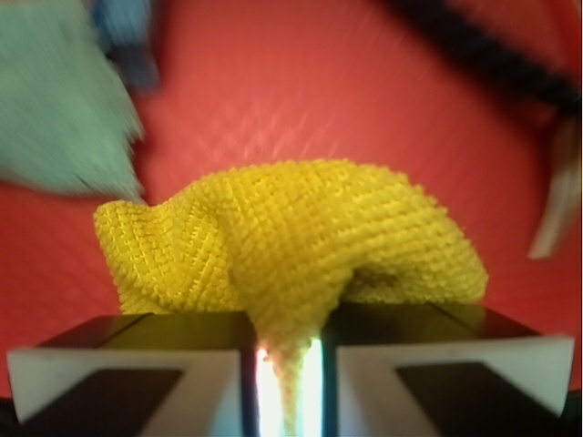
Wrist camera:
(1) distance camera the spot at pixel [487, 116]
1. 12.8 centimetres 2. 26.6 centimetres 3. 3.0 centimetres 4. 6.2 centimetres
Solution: 1.
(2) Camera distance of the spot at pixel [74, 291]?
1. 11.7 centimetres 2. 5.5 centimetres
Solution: 1.
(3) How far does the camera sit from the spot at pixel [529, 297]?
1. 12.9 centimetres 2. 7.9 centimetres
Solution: 1.
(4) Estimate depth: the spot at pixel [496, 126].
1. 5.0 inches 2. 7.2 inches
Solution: 1.
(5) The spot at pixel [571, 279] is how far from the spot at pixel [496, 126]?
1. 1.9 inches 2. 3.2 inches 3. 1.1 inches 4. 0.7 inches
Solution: 2.
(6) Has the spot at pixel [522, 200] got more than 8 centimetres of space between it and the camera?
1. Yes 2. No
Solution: 1.
